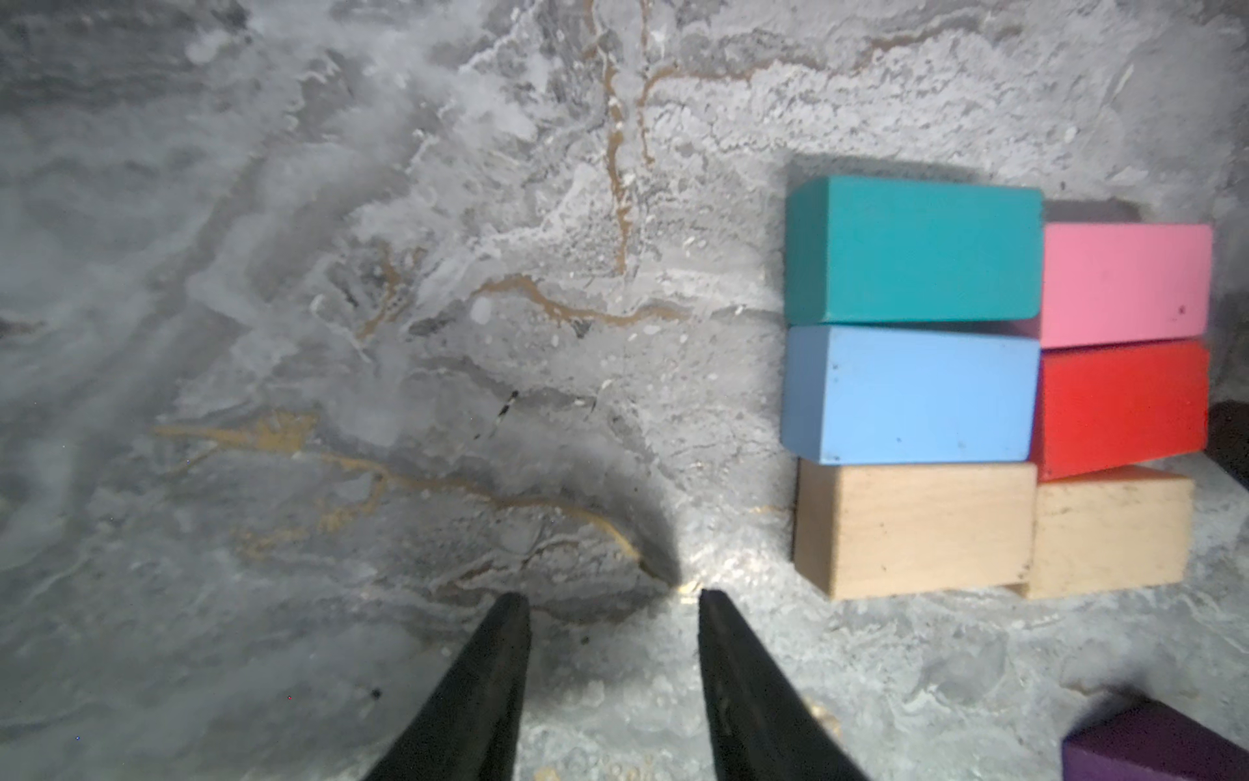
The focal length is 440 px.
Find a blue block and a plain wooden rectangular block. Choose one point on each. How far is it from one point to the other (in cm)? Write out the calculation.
Blue block: at (891, 394), depth ≈ 9.7 cm
Plain wooden rectangular block: at (926, 527), depth ≈ 10.2 cm
Difference across the image ≈ 3.2 cm
Depth difference = 10.2 - 9.7 = 0.5 cm
Total distance = √(difference across the image² + depth difference²) = √(3.2² + 0.5²) = 3.2 cm
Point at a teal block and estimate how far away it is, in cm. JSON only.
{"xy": [899, 250], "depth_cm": 9.5}
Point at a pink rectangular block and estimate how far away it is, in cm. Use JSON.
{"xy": [1125, 278], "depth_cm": 11.1}
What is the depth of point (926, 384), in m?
0.099
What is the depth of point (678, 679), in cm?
10.7
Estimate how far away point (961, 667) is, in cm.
12.7
